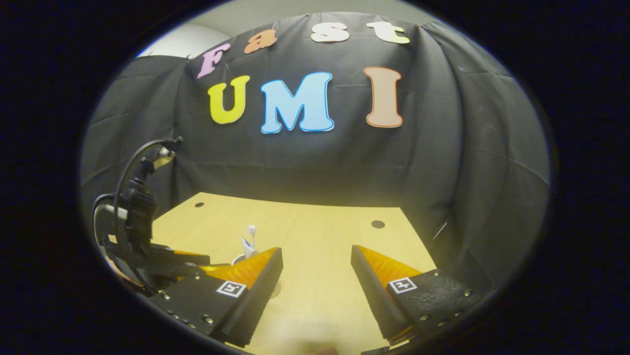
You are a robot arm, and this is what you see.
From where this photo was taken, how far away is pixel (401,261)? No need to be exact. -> 34 cm
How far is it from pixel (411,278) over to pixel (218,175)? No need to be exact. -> 104 cm
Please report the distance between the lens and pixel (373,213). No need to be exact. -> 63 cm
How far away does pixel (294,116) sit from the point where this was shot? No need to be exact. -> 62 cm
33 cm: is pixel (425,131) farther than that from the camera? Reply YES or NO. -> YES
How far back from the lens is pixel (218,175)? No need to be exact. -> 86 cm
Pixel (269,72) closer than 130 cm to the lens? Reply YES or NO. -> YES
